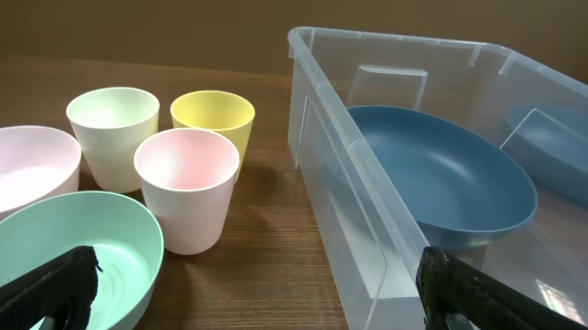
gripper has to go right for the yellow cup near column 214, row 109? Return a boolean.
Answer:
False
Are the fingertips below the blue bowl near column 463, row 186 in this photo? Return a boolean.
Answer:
True
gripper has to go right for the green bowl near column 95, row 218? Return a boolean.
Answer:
False
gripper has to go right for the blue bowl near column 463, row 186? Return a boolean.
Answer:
True
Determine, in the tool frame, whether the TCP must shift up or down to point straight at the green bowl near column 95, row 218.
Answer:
down
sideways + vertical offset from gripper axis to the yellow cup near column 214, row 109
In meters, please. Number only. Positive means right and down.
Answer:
[-0.047, 0.046]
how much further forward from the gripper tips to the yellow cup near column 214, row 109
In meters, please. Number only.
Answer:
0.251
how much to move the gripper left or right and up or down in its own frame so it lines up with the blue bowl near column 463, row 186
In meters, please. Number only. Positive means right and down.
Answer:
[0.209, 0.116]
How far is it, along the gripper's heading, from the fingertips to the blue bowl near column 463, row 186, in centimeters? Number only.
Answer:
21.7
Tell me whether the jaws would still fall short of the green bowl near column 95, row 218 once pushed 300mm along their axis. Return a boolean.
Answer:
False
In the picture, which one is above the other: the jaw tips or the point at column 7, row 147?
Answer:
The point at column 7, row 147
